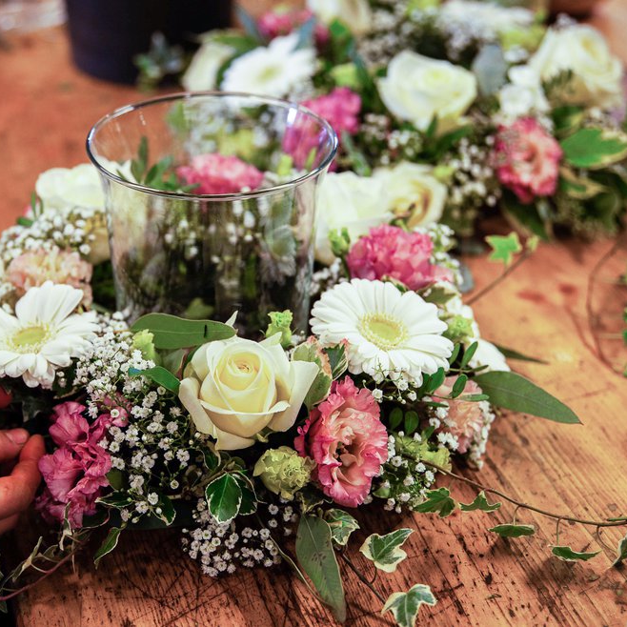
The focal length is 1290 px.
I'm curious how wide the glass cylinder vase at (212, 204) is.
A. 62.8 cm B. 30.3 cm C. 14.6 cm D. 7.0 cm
C

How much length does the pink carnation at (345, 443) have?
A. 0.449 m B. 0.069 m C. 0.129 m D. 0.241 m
B

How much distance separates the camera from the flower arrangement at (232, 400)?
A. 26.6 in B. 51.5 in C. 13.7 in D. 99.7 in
A

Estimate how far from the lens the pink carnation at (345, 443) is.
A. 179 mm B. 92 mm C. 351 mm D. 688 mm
D

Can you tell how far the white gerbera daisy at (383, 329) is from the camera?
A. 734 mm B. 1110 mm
A

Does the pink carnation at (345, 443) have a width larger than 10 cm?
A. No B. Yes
A

